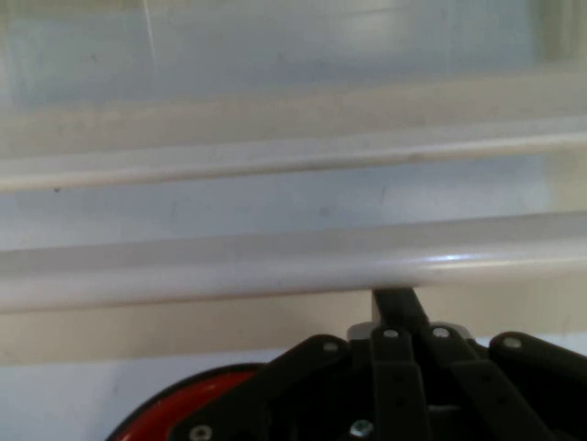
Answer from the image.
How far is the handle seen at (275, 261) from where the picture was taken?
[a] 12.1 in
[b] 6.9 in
[b] 6.9 in
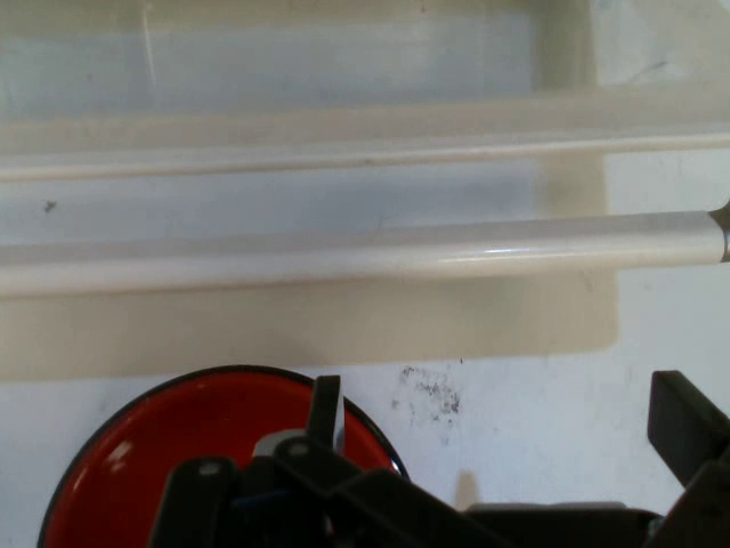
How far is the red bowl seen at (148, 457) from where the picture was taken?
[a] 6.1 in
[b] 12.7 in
[b] 12.7 in
